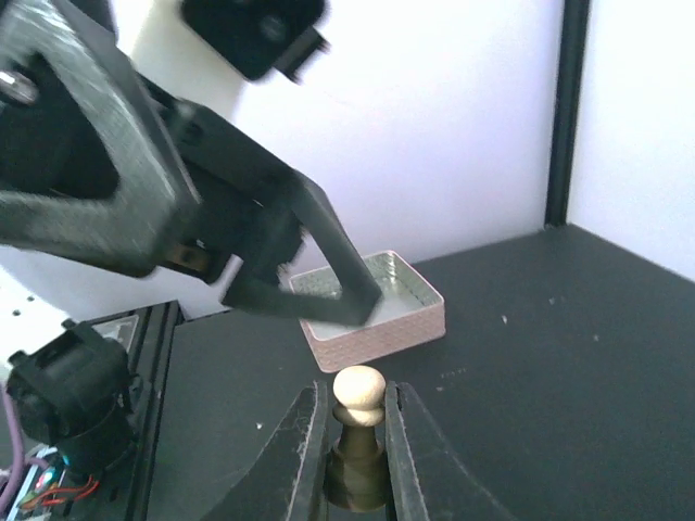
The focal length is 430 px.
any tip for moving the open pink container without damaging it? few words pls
grip gently, don't squeeze the sides

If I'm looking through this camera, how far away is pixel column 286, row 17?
~15.4 cm

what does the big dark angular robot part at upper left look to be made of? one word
metal

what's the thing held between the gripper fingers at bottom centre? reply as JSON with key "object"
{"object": "chess pawn"}

